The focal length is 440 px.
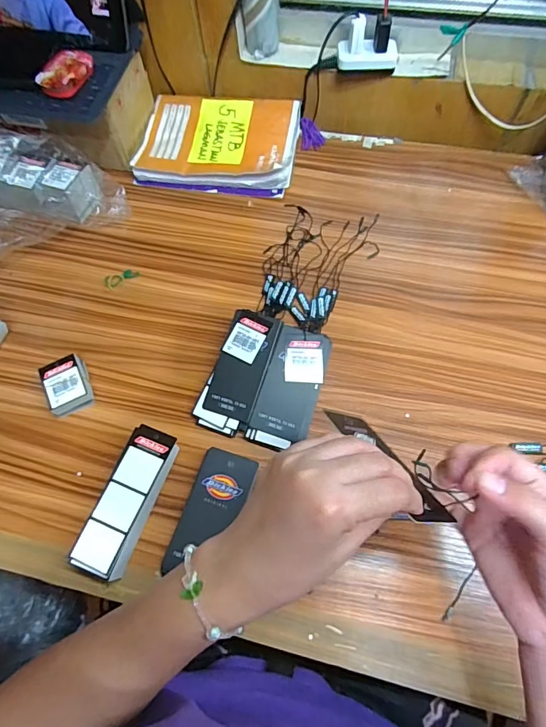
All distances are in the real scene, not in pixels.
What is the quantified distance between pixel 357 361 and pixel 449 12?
47.1cm

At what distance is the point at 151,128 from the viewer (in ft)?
1.972

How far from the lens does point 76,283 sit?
1.697ft

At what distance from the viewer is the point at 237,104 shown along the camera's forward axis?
60.2 centimetres

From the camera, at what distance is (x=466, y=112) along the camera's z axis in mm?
563

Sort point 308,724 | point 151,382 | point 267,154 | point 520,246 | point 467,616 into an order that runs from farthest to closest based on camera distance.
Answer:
point 267,154, point 520,246, point 151,382, point 467,616, point 308,724

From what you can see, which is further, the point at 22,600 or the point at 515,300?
the point at 22,600

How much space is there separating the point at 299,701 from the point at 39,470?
312 millimetres

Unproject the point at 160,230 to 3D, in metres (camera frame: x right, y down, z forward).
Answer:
(-0.140, -0.166, 0.545)

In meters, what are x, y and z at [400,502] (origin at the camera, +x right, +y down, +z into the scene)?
(0.067, 0.074, 0.231)

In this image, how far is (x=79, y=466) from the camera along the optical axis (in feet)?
1.407

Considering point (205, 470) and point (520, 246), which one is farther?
point (520, 246)

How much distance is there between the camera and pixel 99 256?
1.750 ft

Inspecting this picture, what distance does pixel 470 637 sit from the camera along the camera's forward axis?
1.163 feet

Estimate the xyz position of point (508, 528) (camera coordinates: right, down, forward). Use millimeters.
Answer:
(148, 104, 275)

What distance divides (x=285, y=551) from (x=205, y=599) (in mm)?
59

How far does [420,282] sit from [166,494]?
35.4 cm

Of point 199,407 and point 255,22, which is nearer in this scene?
point 199,407

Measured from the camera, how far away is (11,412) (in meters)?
0.461

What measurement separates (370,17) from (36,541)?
68.5 centimetres

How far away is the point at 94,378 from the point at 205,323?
0.132 metres

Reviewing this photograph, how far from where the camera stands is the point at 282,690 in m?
0.373

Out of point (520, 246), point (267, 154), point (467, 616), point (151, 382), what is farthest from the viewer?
point (267, 154)
